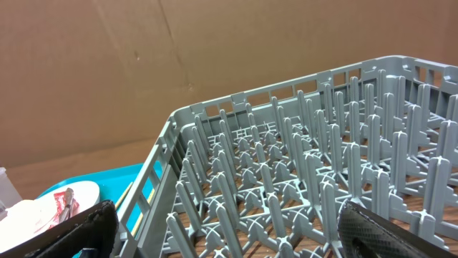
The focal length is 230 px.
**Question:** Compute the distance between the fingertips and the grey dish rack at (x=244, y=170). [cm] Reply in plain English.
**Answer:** The Euclidean distance from the gripper fingertips to the grey dish rack at (x=244, y=170) is 28.5 cm.

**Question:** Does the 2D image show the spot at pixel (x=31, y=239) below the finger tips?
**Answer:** Yes.

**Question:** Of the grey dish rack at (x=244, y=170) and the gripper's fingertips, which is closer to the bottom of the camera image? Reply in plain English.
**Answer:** The gripper's fingertips are closer to the bottom edge than the grey dish rack at (x=244, y=170).

